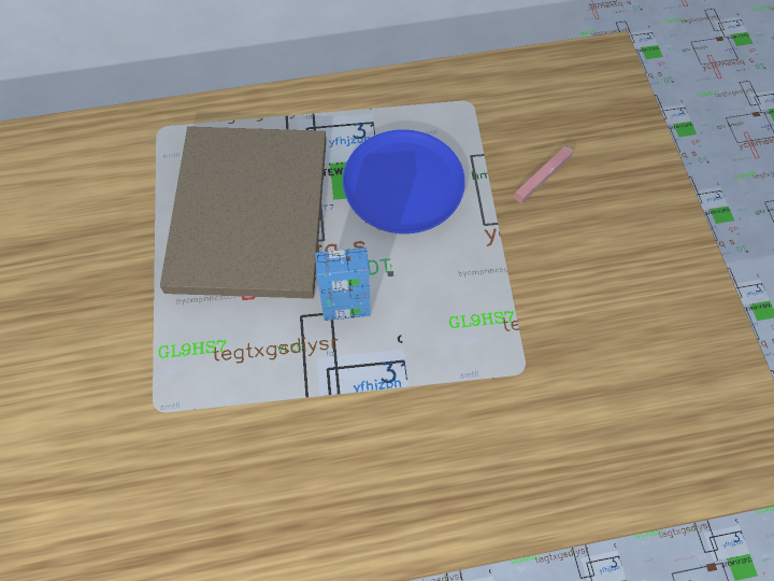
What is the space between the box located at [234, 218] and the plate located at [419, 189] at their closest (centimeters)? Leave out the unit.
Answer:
2.6
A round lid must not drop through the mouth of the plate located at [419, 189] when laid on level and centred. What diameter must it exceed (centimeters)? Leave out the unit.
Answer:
15.5
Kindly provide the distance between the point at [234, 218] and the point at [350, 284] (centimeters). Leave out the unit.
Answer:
20.6
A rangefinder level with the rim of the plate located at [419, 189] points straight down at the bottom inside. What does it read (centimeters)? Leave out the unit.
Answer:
1.1
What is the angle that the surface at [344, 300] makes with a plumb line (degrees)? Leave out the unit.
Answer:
0
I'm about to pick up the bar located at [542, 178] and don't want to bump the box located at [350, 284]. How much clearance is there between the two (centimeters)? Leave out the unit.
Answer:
23.6
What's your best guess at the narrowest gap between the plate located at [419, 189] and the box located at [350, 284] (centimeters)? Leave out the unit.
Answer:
8.6
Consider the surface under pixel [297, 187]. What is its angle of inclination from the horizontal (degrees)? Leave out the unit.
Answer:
0
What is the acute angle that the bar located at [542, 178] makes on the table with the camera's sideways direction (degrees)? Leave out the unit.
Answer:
46
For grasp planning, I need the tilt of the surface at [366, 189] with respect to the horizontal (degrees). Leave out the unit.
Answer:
0
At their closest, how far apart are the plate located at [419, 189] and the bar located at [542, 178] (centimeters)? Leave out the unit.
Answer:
6.5
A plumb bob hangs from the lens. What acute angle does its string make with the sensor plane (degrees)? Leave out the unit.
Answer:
65
